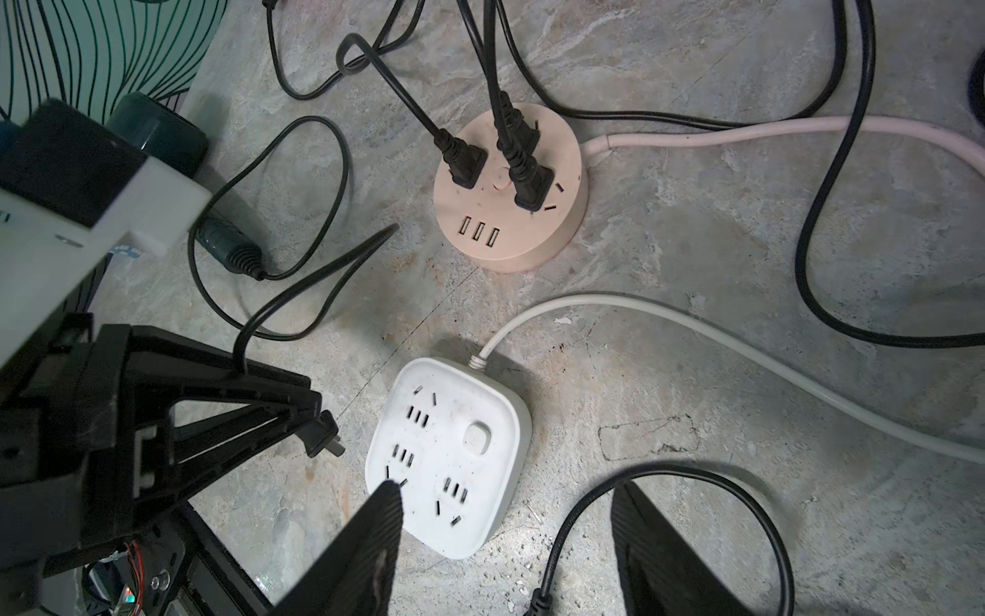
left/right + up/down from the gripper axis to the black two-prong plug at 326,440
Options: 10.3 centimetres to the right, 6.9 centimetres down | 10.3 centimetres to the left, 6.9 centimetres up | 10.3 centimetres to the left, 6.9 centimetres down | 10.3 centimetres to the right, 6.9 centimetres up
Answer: 10.3 centimetres to the left, 6.9 centimetres down
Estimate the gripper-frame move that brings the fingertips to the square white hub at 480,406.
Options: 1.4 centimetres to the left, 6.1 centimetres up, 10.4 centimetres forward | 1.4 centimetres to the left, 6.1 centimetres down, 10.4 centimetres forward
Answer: 1.4 centimetres to the left, 6.1 centimetres down, 10.4 centimetres forward
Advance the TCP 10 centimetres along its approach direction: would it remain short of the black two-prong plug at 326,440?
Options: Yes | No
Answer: No
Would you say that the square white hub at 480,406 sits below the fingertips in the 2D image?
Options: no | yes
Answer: no
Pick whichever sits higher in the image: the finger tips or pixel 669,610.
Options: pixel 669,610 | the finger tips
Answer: the finger tips
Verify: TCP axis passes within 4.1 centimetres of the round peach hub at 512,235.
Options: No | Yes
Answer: Yes
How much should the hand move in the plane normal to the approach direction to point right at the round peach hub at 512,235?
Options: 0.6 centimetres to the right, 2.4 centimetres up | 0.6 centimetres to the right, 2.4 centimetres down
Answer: 0.6 centimetres to the right, 2.4 centimetres up
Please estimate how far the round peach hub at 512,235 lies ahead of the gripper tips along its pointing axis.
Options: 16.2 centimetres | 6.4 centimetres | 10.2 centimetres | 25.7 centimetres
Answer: 16.2 centimetres
